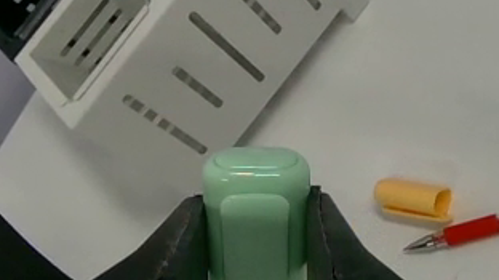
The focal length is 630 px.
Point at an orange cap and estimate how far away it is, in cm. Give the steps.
Location: (413, 199)
Edge pixels: (372, 194), (451, 206)
Size in pixels = sqrt((451 - 372)^2 + (206 - 194)^2) = 80 px
True size ≈ 4.4 cm
Distance = focal length * true size / size in pixels = 630 * 4.4 / 80 = 34.6 cm
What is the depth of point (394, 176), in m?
0.383
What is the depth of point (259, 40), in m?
0.407
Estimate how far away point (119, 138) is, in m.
0.374
